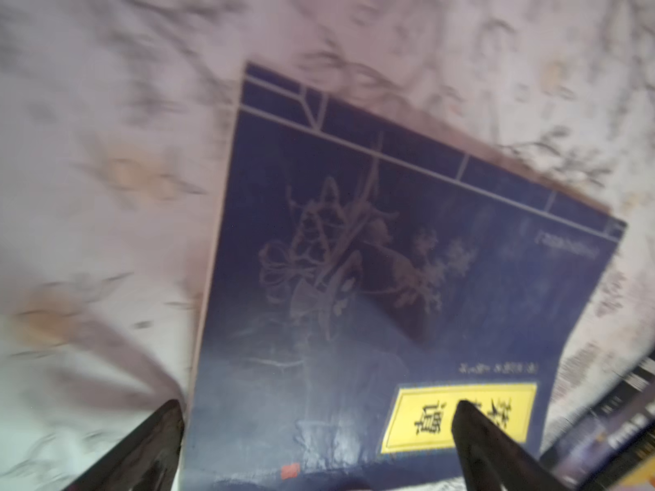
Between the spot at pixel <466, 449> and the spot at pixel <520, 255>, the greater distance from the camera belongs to the spot at pixel <520, 255>.
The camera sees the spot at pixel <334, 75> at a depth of 7.3 cm.
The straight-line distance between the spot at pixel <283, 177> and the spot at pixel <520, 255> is 11.1 cm.
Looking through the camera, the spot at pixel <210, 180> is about 7.1 cm away.
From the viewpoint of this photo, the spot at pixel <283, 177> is 7.7 cm away.
